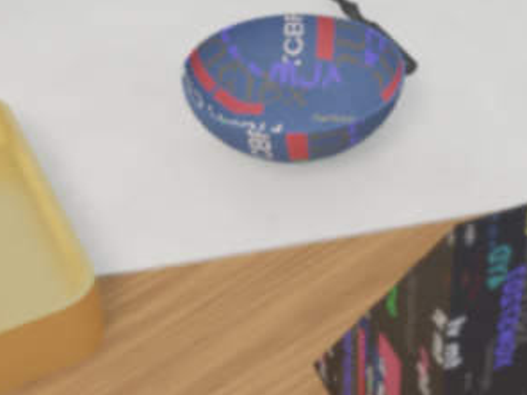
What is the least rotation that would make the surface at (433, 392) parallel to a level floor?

90 degrees

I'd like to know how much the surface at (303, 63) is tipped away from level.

47 degrees

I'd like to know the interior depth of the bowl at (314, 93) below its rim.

24 millimeters

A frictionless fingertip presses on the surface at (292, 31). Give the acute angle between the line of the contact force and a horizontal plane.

18 degrees

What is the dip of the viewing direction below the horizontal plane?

40 degrees

